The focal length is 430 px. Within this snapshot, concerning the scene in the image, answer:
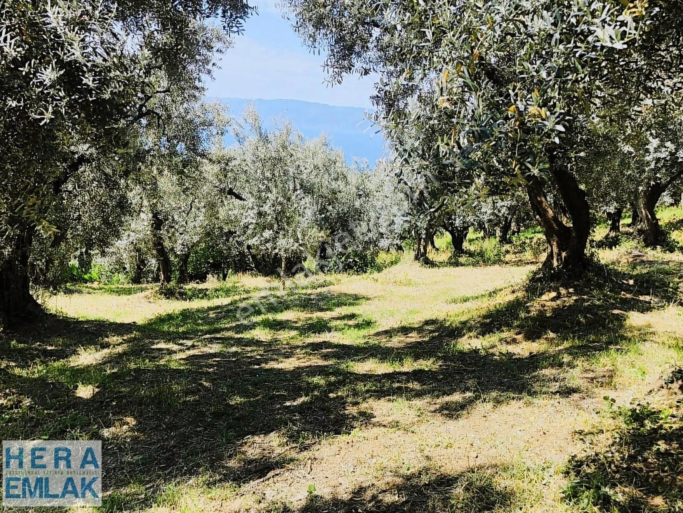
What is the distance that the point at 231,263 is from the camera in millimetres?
33384

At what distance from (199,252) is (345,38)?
2678 centimetres

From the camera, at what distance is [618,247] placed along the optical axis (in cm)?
1876

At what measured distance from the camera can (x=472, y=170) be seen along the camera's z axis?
12.6ft

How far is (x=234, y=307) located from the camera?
1498 cm

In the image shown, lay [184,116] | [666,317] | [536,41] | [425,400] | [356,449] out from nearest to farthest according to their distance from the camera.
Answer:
[536,41] → [356,449] → [425,400] → [666,317] → [184,116]

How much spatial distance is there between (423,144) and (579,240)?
27.0 ft

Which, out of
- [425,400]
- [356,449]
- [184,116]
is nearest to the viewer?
[356,449]

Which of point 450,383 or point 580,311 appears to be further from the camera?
point 580,311

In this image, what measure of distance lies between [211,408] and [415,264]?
64.4 ft

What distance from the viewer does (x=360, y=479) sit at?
399cm

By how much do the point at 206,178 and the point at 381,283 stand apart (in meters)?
9.17

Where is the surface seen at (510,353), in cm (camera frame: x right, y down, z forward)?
(318, 182, 801)

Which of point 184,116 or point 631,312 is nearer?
point 631,312

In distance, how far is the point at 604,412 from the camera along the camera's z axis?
485cm

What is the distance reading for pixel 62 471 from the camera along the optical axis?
4517mm

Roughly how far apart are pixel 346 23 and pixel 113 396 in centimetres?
797

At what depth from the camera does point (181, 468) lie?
175 inches

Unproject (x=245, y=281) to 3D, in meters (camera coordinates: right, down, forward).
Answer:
(-5.00, 1.33, 22.30)

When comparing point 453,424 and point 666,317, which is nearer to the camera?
point 453,424

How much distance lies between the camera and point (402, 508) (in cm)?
354

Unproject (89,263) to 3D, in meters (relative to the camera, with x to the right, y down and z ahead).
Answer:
(-17.14, 0.46, 29.17)

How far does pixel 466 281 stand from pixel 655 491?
45.0ft
